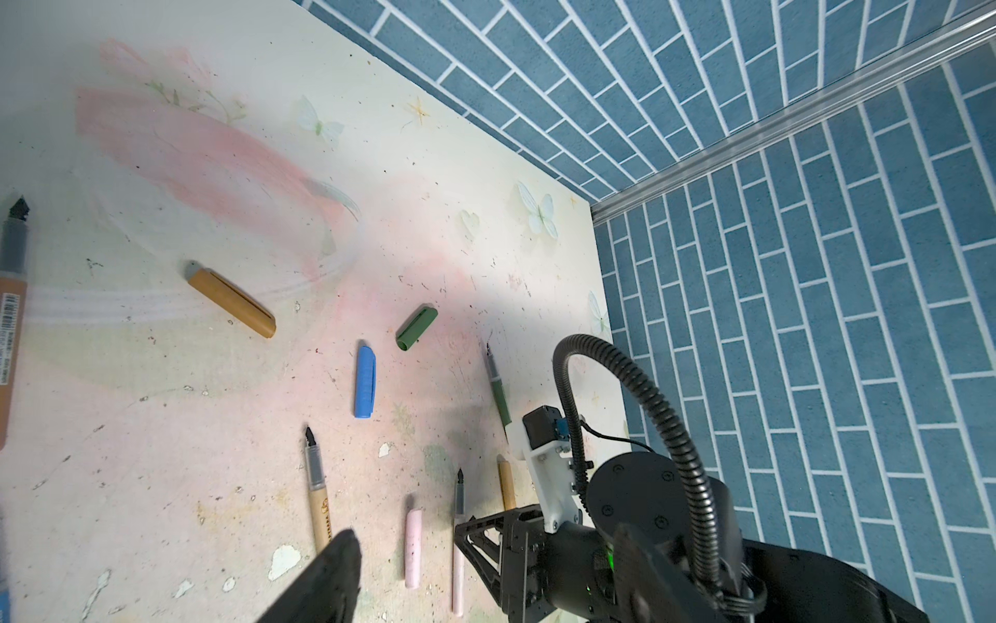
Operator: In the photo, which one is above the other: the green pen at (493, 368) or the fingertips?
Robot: The green pen at (493, 368).
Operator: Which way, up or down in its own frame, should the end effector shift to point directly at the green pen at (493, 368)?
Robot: Down.
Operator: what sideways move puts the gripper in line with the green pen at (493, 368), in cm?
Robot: Right by 1.5 cm.
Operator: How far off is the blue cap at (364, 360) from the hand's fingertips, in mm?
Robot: 241 mm.
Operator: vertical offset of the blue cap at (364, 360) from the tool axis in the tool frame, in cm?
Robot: Down by 6.5 cm.
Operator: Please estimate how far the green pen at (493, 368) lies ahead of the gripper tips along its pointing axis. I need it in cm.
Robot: 31.0 cm.
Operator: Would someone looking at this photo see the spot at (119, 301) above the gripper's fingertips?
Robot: Yes.
